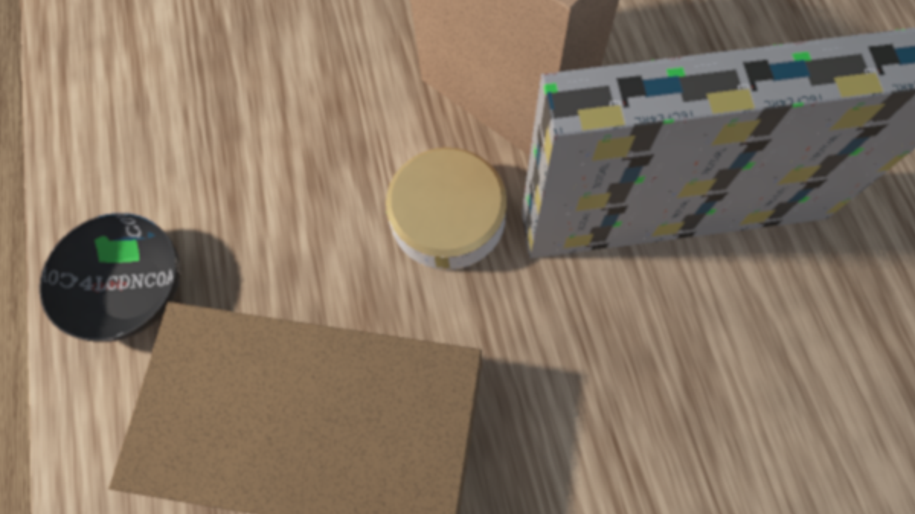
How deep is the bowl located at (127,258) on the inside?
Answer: 0.030 m
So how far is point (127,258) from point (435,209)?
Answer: 0.233 m
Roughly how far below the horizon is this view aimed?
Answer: 70°
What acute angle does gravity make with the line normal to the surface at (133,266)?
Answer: 1°
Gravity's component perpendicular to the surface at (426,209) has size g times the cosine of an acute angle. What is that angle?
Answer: 0°
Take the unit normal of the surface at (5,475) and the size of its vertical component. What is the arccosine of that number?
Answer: 0°
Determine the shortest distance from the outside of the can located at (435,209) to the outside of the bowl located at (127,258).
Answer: 0.148 m
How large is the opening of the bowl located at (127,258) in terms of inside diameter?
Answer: 0.090 m
